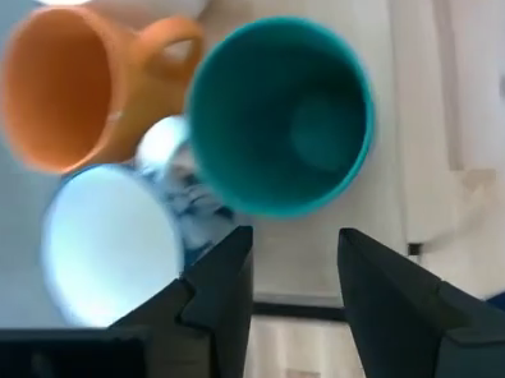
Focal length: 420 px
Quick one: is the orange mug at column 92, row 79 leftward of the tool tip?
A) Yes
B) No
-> A)
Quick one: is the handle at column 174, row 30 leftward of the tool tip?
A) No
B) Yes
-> B)
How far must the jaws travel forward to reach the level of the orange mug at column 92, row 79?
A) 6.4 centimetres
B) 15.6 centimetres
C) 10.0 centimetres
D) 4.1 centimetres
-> B)
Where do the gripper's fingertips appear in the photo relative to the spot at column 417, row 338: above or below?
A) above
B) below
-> A)
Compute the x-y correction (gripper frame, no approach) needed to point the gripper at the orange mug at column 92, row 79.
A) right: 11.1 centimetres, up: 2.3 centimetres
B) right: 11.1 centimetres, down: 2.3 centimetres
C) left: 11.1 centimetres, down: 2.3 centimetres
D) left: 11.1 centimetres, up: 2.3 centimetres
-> D)
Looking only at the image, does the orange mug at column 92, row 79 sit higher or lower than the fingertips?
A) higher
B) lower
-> A)
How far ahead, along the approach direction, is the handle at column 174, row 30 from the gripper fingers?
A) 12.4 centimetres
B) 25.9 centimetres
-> A)
